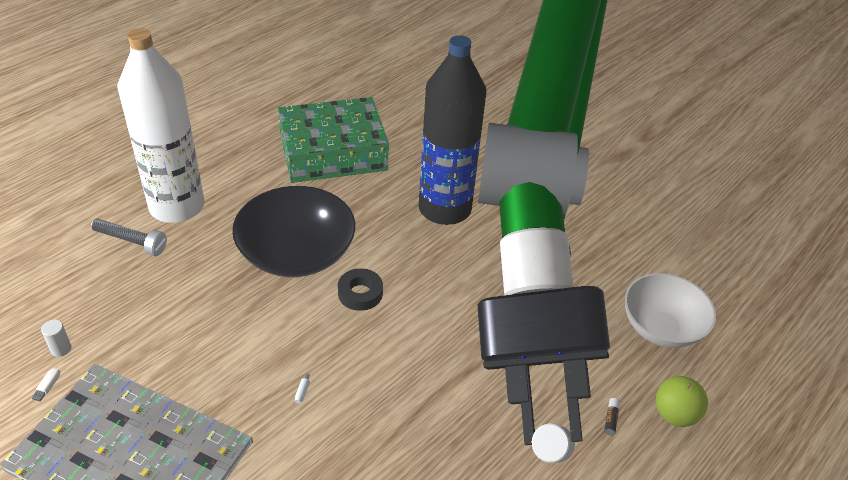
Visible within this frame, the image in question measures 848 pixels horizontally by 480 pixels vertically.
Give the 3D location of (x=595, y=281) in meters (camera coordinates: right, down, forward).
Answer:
(0.261, 0.063, 1.267)

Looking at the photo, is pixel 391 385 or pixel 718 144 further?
pixel 718 144

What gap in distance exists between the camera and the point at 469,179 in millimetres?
1286

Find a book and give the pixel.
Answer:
(125, 437)

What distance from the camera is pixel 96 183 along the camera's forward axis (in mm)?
1365

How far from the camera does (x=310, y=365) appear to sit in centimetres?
113.2

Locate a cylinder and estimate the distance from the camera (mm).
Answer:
(552, 443), 731 mm

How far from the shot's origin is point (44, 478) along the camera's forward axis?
3.226 feet

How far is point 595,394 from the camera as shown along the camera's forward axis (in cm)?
112.2

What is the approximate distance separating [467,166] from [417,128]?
276mm

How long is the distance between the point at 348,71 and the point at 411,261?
51.9 cm

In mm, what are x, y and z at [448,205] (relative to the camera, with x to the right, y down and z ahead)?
(38, -54, 1308)

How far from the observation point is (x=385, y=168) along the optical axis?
1.419m

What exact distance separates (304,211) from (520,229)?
607mm

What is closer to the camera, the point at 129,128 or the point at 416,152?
the point at 129,128

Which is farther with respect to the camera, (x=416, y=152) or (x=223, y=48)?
(x=223, y=48)

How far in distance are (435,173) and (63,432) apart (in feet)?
2.040

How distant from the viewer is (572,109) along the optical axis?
84.2 cm

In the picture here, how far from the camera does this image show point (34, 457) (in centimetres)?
100.2
